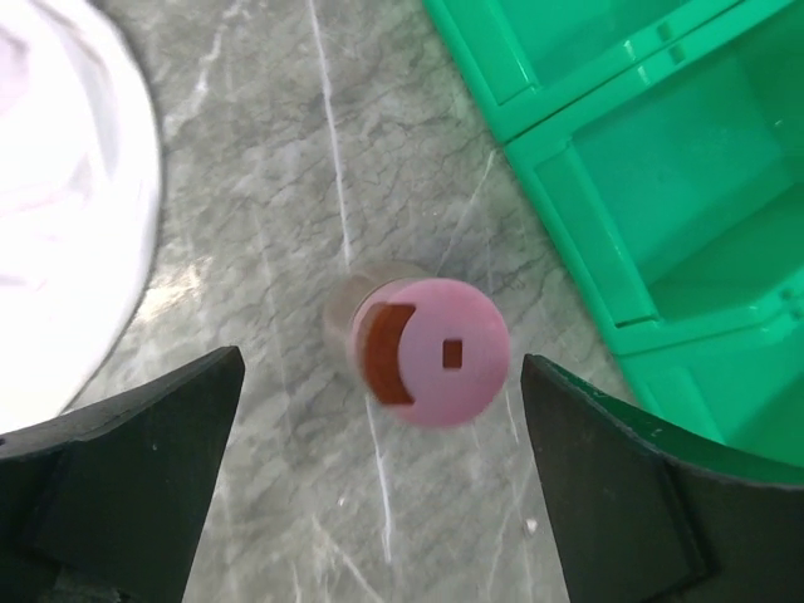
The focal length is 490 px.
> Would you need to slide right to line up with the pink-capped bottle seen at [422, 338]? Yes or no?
Yes.
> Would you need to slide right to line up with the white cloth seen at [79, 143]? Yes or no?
No.
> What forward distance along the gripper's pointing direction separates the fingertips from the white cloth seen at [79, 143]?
10.4 cm.
